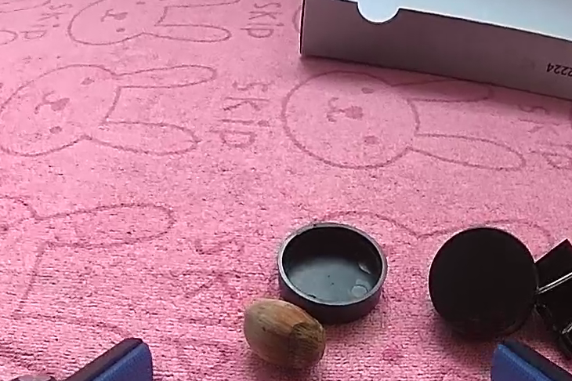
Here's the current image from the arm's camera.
**Question:** If I flick the black round lid sideways toward whichever left-or-right border of the image is farthest, does it go right or left?
**Answer:** Left.

**Question:** In a photo editor, should I drag the upturned black cap at (331, 272) left or right to bring it horizontally closer to the black round lid?
**Answer:** Right.

